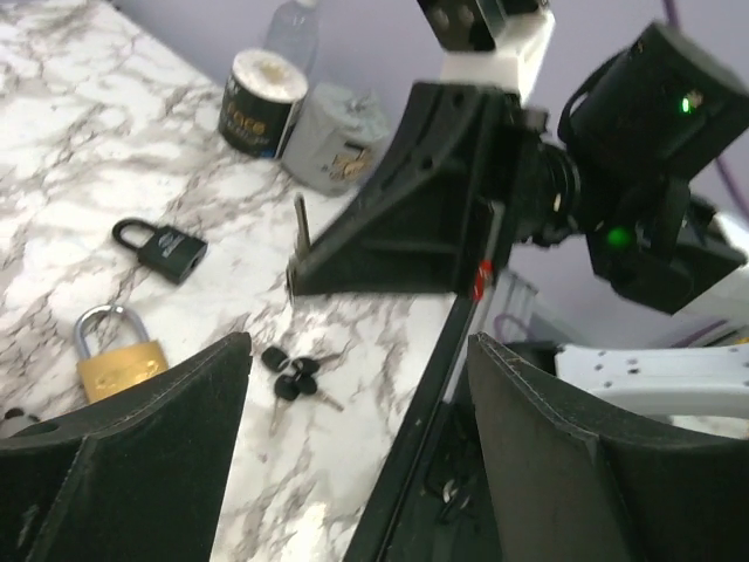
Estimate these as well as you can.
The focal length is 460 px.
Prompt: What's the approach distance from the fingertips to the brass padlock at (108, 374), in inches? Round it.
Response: 4 in.

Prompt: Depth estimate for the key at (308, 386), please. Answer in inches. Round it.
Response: 19 in.

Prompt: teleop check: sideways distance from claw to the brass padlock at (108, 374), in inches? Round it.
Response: Left: 9 in.

